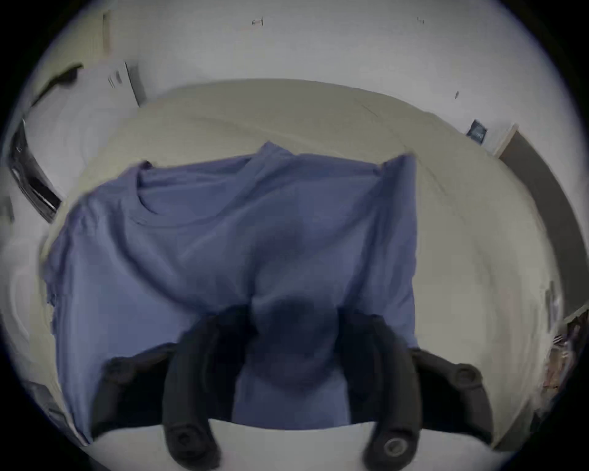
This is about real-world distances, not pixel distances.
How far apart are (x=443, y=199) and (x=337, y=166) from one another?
15.6 centimetres

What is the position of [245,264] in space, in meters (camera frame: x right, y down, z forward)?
(-0.041, 0.024, 0.142)

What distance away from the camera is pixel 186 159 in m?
0.177

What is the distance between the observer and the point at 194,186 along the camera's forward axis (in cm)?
17.5

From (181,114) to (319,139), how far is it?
31.0 cm

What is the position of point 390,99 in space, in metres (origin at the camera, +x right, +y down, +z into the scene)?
(0.382, -0.546, 0.481)

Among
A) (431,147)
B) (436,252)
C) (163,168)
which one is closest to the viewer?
(436,252)

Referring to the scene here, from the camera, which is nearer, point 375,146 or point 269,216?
point 269,216

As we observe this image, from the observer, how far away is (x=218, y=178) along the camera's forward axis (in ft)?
0.591

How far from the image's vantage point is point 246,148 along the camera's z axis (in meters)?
0.188

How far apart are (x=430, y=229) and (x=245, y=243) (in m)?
0.188

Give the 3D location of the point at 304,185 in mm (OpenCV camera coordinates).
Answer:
(10, -54, 180)

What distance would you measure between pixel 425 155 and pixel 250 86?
504mm

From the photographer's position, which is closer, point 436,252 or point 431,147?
point 436,252

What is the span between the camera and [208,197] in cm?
17.1

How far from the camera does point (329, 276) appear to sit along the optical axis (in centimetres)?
14.0

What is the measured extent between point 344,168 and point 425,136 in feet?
1.035

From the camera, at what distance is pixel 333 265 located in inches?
5.71

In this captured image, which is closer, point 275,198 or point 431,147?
point 275,198

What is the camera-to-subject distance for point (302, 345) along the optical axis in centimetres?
11.2

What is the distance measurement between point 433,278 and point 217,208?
0.726 ft

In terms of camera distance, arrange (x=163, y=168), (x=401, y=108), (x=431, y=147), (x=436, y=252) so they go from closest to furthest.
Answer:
(x=436, y=252) < (x=163, y=168) < (x=431, y=147) < (x=401, y=108)

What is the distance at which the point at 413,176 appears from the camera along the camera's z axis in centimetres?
18.4
